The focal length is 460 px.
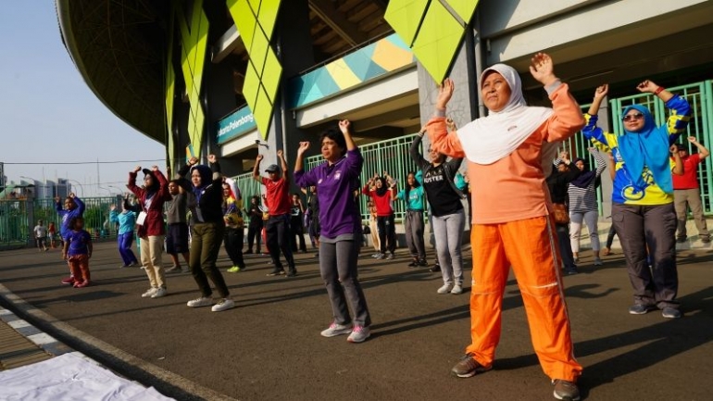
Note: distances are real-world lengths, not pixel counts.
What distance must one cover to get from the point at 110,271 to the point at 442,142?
32.8 ft

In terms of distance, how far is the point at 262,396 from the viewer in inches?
113

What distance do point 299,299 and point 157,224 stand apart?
2443mm

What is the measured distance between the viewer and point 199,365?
3.55m

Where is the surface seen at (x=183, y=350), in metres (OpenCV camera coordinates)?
(-1.50, 1.30, 3.99)

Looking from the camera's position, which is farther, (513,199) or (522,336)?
(522,336)

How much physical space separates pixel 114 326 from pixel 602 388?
186 inches

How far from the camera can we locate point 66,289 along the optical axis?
809 cm

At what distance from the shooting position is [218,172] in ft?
18.9

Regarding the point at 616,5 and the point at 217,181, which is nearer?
the point at 217,181

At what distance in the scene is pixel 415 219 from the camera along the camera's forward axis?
337 inches

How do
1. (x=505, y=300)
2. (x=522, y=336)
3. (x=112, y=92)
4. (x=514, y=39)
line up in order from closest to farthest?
(x=522, y=336) → (x=505, y=300) → (x=514, y=39) → (x=112, y=92)

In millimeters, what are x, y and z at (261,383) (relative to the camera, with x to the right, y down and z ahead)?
(-640, 1235, 3100)

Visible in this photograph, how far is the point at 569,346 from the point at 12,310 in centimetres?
695

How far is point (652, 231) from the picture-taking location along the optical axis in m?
4.21

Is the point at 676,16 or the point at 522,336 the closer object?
the point at 522,336

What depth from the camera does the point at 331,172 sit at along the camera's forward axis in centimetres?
425

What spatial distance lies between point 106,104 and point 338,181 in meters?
38.7

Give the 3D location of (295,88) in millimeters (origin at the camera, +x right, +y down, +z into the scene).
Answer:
(-2254, -4163, 17094)

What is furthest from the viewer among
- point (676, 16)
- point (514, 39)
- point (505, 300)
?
point (514, 39)

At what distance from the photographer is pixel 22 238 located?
24781mm

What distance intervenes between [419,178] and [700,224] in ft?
17.1

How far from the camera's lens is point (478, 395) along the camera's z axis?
2709 millimetres
